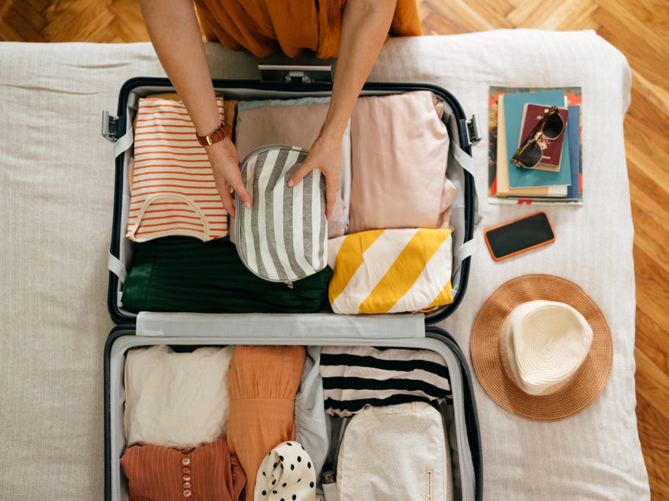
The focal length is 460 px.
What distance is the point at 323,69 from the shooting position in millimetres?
1100

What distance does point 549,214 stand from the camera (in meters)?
1.18

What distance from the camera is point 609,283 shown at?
1152mm

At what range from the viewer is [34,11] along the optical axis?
1602 millimetres

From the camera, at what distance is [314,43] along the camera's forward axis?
1024 millimetres

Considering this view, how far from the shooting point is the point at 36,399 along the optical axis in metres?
1.17

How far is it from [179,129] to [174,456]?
2.53 feet

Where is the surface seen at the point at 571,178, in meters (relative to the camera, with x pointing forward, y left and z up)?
(1.17, -0.61, 0.19)

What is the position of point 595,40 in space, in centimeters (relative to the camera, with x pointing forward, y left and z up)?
(123, -71, 57)

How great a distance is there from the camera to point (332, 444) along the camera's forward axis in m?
1.14

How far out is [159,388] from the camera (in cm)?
110

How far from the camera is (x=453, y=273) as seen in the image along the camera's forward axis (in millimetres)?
1092

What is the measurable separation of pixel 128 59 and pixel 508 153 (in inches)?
41.4

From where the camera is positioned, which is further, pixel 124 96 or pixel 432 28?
pixel 432 28

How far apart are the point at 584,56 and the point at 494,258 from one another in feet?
1.96

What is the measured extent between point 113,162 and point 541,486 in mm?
1372

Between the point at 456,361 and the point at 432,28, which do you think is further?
the point at 432,28

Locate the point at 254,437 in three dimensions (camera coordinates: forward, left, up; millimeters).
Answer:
(1057, 185, -433)

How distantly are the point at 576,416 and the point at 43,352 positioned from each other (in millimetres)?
1343

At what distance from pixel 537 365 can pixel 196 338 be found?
0.80 metres
